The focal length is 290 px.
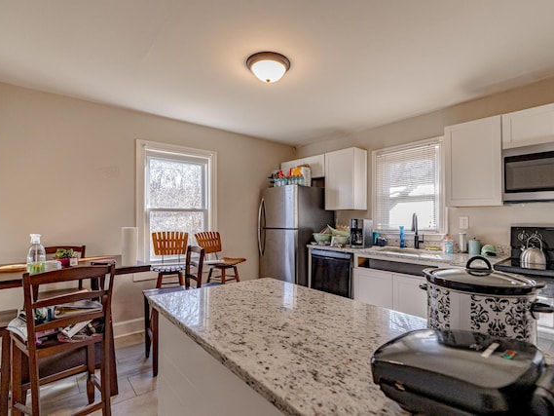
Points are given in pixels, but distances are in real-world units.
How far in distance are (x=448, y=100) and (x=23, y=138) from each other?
417 cm

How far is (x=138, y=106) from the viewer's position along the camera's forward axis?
3.31 metres

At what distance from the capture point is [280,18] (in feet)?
6.02

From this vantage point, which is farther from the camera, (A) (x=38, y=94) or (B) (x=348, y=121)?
(B) (x=348, y=121)

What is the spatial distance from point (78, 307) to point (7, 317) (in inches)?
21.7

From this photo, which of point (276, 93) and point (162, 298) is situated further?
point (276, 93)

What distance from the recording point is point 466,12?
5.61ft

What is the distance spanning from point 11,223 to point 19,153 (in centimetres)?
66

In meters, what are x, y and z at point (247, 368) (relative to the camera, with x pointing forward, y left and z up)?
(0.66, 0.06, -0.36)

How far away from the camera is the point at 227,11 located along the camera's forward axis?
70.2 inches

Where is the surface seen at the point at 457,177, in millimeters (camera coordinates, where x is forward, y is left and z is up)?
(2730, -1723, 288)

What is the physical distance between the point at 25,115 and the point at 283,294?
315 cm

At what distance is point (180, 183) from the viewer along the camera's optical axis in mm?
3865

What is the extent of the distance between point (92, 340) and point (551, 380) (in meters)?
2.06

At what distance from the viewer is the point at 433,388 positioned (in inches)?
17.4

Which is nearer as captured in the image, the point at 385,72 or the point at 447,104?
the point at 385,72

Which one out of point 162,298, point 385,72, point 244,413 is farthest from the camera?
point 385,72

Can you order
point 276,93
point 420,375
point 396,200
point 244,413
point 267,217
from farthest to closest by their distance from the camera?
point 267,217, point 396,200, point 276,93, point 244,413, point 420,375

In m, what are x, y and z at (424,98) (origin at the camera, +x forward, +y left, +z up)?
(2.92, -1.51, 1.11)

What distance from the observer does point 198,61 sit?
235 cm

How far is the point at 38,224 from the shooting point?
2.90 metres

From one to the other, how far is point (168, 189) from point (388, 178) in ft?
9.18

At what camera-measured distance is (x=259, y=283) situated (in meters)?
1.49
